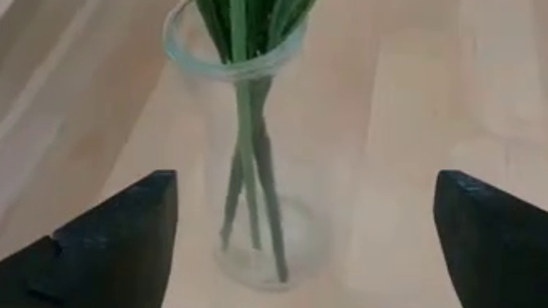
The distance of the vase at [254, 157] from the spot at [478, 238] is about 11 centimetres.
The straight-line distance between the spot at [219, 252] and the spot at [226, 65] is 14 centimetres.
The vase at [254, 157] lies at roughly 19 centimetres from the camera.
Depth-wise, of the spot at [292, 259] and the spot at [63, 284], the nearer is the spot at [63, 284].
